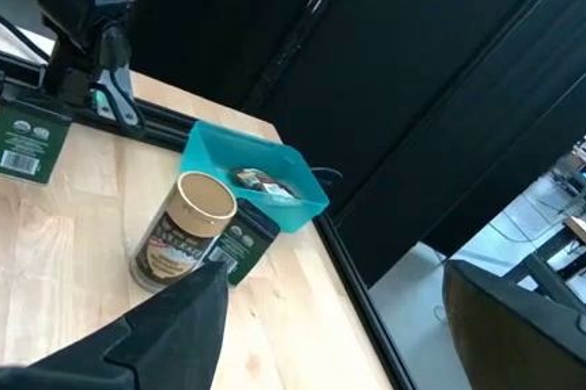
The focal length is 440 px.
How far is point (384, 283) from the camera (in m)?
2.39
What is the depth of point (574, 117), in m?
2.32
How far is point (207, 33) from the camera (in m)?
1.27
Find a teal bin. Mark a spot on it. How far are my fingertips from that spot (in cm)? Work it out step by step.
Where the fingertips would meet: at (335, 276), depth: about 10.9 cm
Teal bin: at (222, 150), depth: about 62.0 cm
Ahead = object depth - fingertip depth = 62.0 - 10.9 = 51.1 cm
Right of the fingertips: about -11.1 cm
Down from the fingertips: about -9.2 cm
Total distance = sqrt(ahead^2 + right^2 + down^2) = sqrt(51.1^2 + (-11.1)^2 + (-9.2)^2) = 53.1 cm
